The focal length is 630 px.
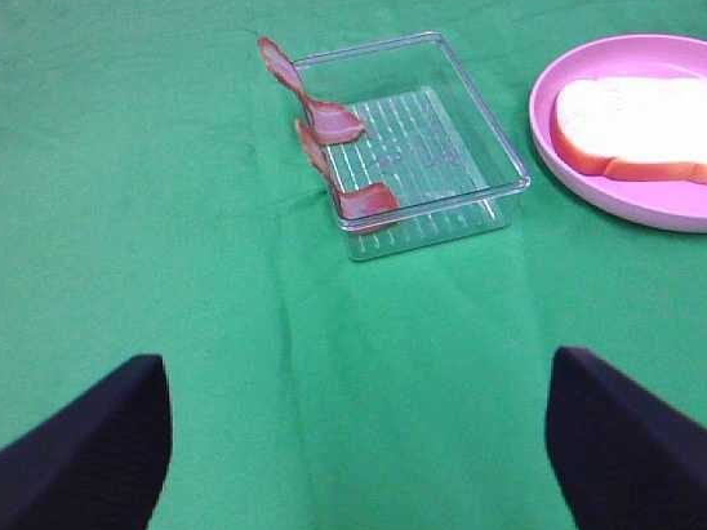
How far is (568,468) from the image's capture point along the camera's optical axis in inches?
4.47

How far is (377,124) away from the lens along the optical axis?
0.536 m

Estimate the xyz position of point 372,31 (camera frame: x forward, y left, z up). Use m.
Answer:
(0.622, -0.019, 0.232)

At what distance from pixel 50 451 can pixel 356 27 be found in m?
0.603

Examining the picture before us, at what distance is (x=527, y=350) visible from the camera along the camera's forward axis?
400 mm

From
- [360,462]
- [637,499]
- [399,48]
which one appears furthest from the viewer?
[399,48]

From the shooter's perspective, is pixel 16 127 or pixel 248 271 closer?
pixel 248 271

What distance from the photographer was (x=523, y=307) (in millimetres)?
419

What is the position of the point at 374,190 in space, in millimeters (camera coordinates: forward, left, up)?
(485, -16, 58)

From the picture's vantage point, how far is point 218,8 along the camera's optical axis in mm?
662

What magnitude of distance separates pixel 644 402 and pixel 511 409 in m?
0.292

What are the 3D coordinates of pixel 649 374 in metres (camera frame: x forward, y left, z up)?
(0.386, -0.176, -0.065)

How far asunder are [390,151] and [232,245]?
0.492 ft

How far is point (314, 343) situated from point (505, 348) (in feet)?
0.394

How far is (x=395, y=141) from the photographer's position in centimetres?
52.1

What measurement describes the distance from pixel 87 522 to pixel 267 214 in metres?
0.399

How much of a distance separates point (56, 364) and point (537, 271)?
1.051ft

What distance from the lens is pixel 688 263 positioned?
433 millimetres

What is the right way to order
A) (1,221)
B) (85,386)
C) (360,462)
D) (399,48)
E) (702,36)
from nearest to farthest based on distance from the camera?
(360,462)
(85,386)
(1,221)
(399,48)
(702,36)

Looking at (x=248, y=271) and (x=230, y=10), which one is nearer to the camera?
(x=248, y=271)

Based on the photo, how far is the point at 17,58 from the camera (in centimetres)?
62.2

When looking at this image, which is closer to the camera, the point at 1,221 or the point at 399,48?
the point at 1,221

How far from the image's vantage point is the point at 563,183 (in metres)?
0.483
